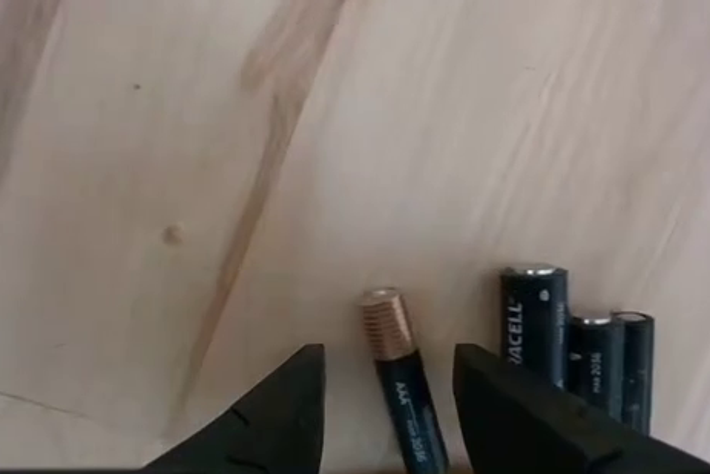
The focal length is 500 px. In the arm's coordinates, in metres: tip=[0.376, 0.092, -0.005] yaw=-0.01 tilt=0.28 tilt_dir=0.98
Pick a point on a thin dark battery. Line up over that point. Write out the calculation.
Thin dark battery: at (404, 388)
Going straight down, the gripper lands at: (389, 363)
Gap right in the picture ≈ 0.002 m
Gap up in the picture ≈ -0.005 m
Picture right, in the arm's axes = (cos(yaw), sin(yaw)) = (cos(-0.01), sin(-0.01)) = (1.000, -0.010)
Picture up, in the arm's axes = (-sin(yaw), cos(yaw)) = (0.010, 1.000)
Move = gap right × picture right + gap up × picture up = 0.002 × (1.000, -0.010) + (-0.005) × (0.010, 1.000) = (0.002, -0.005) m
Target = tip + move = (0.376, 0.092) + (0.002, -0.005) = (0.378, 0.087) m
Distance to move = √(0.002² + (-0.005)²) = 0.005 m
Lined up to begin with (within 0.02 m)? 0.005 < 0.02, so yes
